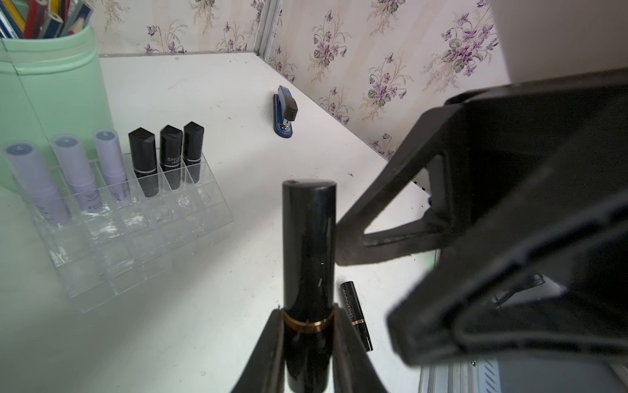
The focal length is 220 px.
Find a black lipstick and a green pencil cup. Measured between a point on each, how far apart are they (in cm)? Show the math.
Black lipstick: at (171, 134), depth ≈ 22.2 cm
Green pencil cup: at (53, 94), depth ≈ 17.3 cm
Difference across the image ≈ 6.4 cm
Depth difference = 22.2 - 17.3 = 4.9 cm
Distance = sqrt(difference across the image^2 + depth difference^2) = sqrt(6.4^2 + 4.9^2) = 8.1 cm
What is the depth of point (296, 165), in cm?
44.2
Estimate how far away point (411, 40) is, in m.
0.564
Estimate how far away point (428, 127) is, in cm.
9.5
